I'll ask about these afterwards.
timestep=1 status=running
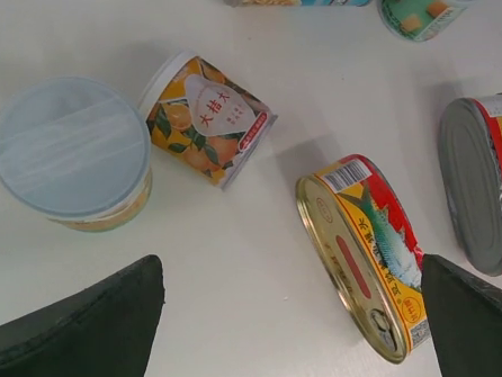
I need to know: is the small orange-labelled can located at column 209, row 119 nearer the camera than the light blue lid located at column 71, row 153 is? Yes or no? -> No
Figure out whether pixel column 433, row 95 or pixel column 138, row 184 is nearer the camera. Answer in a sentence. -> Pixel column 138, row 184 is nearer the lens.
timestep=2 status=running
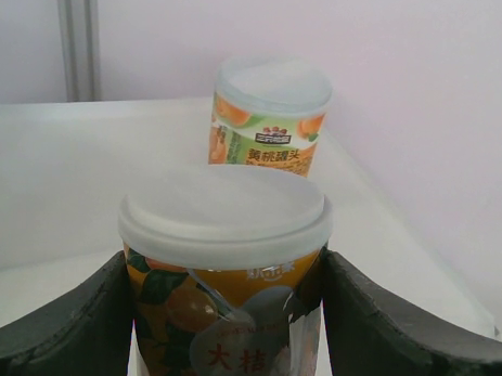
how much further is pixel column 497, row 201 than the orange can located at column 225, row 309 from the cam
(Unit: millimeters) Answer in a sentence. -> Pixel column 497, row 201 sits 316 millimetres further back.
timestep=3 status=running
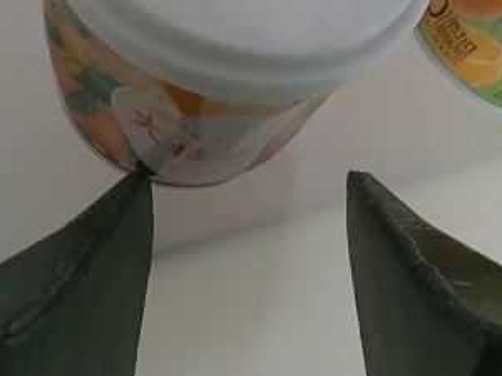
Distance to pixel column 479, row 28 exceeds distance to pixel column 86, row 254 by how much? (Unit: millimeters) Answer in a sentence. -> I'd say 64 millimetres.
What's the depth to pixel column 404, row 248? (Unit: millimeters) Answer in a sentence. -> Its depth is about 99 millimetres.
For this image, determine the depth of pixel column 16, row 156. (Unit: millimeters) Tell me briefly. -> Somewhere near 151 millimetres.
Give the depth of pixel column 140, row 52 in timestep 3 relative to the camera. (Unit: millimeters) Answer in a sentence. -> It's 84 millimetres away.
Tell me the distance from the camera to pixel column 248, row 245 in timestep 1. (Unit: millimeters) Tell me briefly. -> Maybe 326 millimetres.
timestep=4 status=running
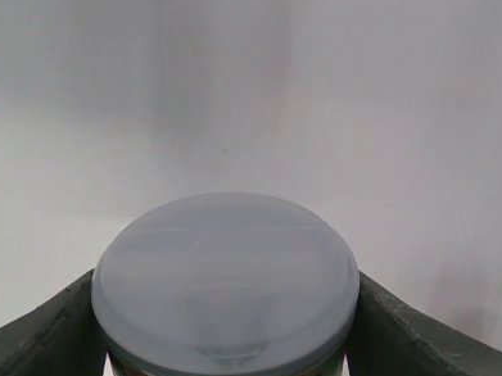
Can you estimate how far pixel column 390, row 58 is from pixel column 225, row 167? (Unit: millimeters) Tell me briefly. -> Approximately 105 millimetres.
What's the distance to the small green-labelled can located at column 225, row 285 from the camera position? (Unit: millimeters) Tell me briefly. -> 118 millimetres from the camera.
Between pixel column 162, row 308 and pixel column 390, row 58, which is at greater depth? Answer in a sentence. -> Pixel column 390, row 58 is the more distant one.
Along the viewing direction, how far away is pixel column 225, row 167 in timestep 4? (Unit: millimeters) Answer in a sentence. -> It's 249 millimetres away.
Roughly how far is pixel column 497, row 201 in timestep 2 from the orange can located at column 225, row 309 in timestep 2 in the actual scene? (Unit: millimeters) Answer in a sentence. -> It's about 403 millimetres.
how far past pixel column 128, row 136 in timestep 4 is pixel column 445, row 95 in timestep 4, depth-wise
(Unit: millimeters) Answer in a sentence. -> It's 43 millimetres farther away.
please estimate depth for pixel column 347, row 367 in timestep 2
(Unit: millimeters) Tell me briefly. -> 109 millimetres.
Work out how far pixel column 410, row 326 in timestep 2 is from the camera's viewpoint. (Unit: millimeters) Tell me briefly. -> Looks like 83 millimetres.
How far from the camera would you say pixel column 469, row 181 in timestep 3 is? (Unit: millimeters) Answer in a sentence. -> It's about 178 millimetres away.
